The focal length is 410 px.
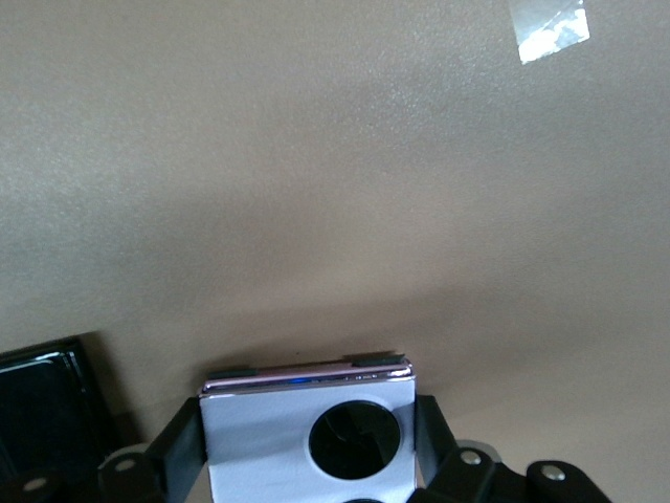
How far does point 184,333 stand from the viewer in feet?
0.47

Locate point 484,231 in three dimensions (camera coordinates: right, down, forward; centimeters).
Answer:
(5.2, -0.9, 14.5)

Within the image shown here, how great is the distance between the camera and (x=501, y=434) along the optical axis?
0.17 metres

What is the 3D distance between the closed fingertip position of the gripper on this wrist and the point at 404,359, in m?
0.04

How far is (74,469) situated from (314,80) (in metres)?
0.15

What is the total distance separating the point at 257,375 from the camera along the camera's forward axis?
0.14 metres

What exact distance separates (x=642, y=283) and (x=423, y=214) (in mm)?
94

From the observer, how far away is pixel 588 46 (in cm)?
13.4

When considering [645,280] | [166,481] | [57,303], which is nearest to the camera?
[166,481]

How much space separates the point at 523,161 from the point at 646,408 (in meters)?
0.12

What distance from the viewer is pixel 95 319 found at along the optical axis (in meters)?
0.14

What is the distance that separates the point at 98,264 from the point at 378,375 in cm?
10.3

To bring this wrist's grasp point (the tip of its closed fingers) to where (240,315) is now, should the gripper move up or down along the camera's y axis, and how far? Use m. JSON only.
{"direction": "up", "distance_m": 0.041}

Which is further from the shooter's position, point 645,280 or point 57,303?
point 645,280

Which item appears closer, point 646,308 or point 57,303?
point 57,303

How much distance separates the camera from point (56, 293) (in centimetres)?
13.6

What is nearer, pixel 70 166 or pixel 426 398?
pixel 70 166

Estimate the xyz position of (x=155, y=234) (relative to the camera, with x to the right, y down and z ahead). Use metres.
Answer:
(-0.061, -0.007, 0.134)

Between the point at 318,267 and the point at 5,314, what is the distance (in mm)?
107

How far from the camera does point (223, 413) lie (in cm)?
14.0

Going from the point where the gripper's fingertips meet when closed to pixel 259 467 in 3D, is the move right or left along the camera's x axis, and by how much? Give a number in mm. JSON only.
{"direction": "left", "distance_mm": 18}

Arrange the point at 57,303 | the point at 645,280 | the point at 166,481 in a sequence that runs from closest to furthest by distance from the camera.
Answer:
1. the point at 166,481
2. the point at 57,303
3. the point at 645,280

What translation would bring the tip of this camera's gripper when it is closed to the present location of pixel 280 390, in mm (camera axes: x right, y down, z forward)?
(-10, -16, -24)

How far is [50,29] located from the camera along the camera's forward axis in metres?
0.12

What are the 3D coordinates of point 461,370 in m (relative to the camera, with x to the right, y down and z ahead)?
(0.048, 0.045, 0.158)

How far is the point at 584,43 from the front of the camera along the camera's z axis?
133 millimetres

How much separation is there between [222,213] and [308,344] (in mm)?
56
